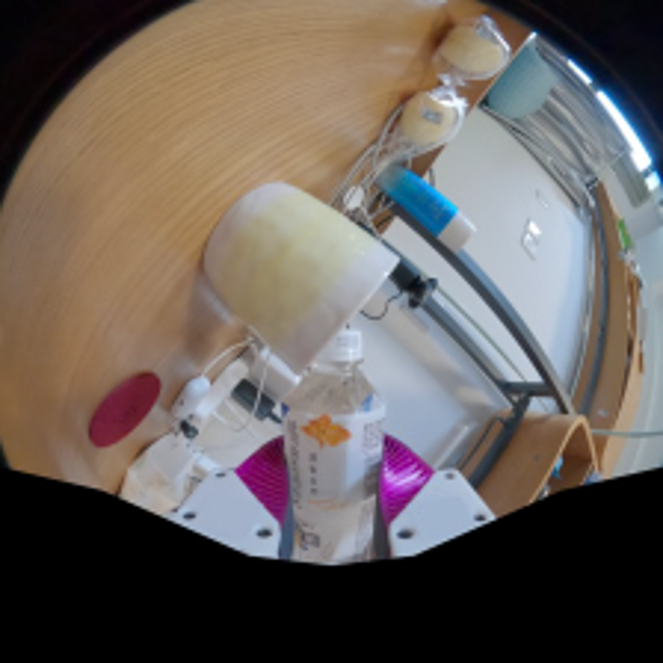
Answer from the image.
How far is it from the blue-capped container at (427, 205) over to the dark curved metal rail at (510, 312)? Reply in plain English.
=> The blue-capped container at (427, 205) and the dark curved metal rail at (510, 312) sit about 22.0 centimeters from each other.
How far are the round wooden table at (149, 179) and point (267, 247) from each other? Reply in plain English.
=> Taking depth into account, the round wooden table at (149, 179) and point (267, 247) are 6.4 centimeters apart.
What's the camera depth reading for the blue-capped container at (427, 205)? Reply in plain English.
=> The z-distance from the camera to the blue-capped container at (427, 205) is 24.8 centimeters.
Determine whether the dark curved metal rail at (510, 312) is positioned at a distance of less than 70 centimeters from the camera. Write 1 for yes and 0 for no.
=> 1
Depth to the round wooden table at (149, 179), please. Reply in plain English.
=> The distance from the camera to the round wooden table at (149, 179) is 5.7 centimeters.
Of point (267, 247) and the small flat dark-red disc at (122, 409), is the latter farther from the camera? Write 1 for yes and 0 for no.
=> 1
